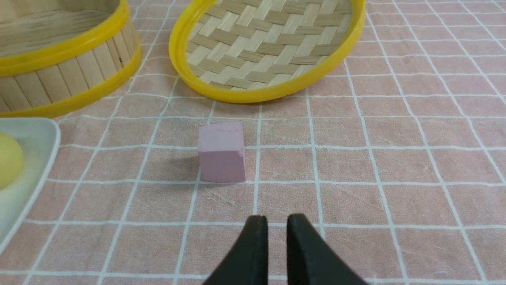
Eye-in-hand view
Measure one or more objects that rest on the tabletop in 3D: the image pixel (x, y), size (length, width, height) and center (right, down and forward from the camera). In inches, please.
pink block: [221, 146]; [1.4, 1.3, 1.4]; [-0.9, 0.4, 11.4] in

